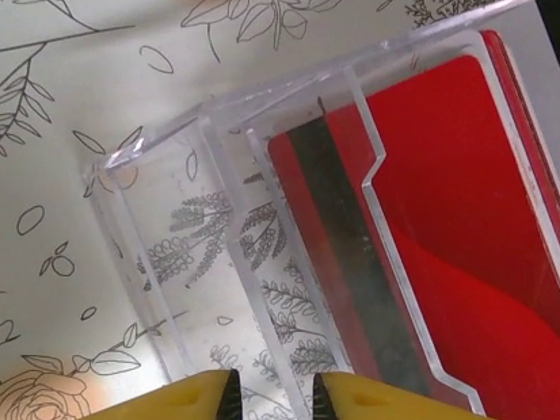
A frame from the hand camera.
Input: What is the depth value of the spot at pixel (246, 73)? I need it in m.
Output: Somewhere near 0.159 m.
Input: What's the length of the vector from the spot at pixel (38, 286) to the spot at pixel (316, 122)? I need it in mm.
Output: I'd say 79 mm.
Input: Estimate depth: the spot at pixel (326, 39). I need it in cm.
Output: It's roughly 17.3 cm from the lens.
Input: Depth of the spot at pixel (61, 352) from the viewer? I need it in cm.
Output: Depth: 12.9 cm.
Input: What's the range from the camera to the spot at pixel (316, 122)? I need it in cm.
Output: Somewhere near 12.8 cm.
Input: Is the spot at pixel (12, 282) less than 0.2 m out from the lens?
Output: yes
